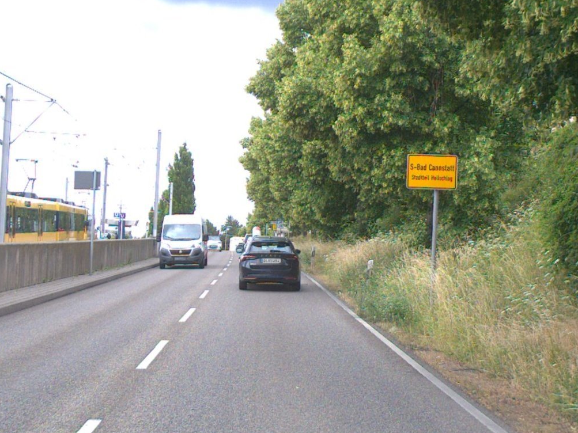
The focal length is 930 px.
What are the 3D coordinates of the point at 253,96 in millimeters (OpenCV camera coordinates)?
(-1592, -5082, 41303)

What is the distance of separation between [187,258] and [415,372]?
108 feet

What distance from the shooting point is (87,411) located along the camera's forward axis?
8.09 metres

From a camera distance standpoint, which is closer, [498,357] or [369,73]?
[498,357]

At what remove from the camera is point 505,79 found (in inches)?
376

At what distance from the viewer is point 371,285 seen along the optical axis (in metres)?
20.8

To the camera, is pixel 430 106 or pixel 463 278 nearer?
pixel 463 278

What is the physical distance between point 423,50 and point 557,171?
6.67 m

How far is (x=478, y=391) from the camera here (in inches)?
377

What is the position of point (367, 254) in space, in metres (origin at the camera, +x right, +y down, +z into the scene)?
(2.34, 1.09, 27.67)

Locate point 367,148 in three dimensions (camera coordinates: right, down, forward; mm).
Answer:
(1928, -1584, 22744)

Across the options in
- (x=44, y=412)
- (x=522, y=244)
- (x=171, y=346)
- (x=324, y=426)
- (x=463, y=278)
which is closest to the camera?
(x=324, y=426)

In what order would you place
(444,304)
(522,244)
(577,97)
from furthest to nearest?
(522,244), (444,304), (577,97)

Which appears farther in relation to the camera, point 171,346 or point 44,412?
point 171,346

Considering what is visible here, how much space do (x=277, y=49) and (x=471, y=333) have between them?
29.4 m

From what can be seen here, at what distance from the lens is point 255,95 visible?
135ft

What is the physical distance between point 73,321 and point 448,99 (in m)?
14.2

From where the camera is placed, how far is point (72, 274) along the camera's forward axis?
2881 cm

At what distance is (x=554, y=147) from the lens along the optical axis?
16397 millimetres

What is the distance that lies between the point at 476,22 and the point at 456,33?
28 cm

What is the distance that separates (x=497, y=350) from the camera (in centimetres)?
1150

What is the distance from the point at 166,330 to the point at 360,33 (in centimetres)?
1141

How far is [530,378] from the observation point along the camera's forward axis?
985 centimetres
